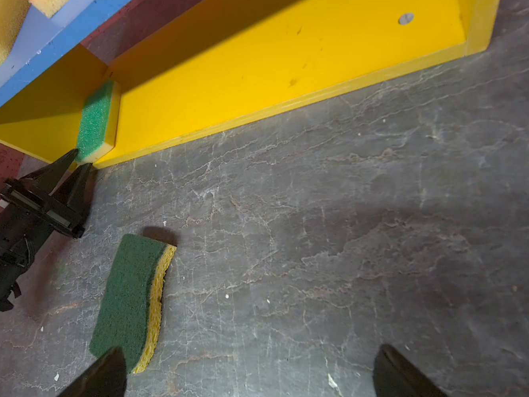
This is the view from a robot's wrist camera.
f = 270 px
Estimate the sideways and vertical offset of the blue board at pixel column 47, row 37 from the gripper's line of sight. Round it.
Left 15 centimeters; up 11 centimeters.
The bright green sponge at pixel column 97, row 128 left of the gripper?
Yes.
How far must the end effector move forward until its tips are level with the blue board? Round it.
~17 centimeters.
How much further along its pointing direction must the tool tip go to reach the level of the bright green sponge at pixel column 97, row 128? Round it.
~32 centimeters.
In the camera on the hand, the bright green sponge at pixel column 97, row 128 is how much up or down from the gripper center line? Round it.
Up 2 centimeters.
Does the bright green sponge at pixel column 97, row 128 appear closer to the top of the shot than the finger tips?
Yes.
